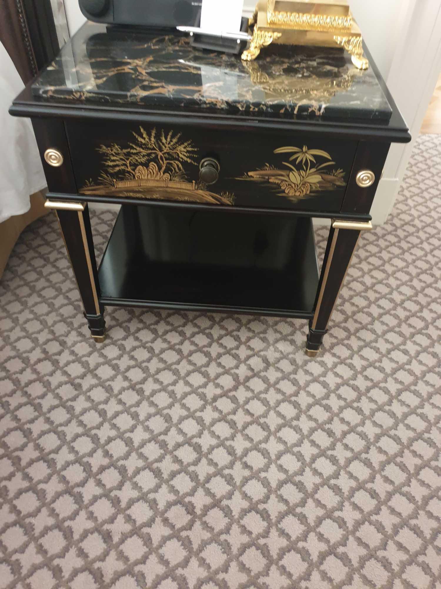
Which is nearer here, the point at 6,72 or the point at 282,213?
the point at 282,213

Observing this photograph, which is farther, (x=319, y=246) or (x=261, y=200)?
(x=319, y=246)

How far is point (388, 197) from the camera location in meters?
1.40

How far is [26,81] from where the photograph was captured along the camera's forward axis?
1100mm

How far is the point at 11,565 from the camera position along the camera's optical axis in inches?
29.9

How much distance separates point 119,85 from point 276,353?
67 centimetres

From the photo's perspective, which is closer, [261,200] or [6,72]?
[261,200]

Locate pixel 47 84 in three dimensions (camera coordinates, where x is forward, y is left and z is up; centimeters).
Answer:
(71, 27, 33)

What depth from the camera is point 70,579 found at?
749 mm

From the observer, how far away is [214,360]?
3.50 ft

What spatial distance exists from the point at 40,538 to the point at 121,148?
0.68 m

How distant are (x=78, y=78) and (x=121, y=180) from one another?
0.17 metres

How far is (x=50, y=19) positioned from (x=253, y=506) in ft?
3.83

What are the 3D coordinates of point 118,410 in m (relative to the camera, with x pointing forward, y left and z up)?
(0.97, 0.22, -0.25)

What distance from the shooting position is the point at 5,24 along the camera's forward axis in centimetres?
102

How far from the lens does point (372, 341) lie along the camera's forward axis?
1127mm

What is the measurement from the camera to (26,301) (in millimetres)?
1179

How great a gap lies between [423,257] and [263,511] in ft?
2.99

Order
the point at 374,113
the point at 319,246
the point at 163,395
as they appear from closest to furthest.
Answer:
the point at 374,113
the point at 163,395
the point at 319,246

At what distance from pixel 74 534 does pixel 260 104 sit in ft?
2.57

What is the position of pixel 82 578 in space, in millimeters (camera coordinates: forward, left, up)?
(750, 229, -469)

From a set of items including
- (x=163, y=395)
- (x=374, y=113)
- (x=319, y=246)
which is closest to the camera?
(x=374, y=113)

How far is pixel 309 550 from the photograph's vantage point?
0.79m
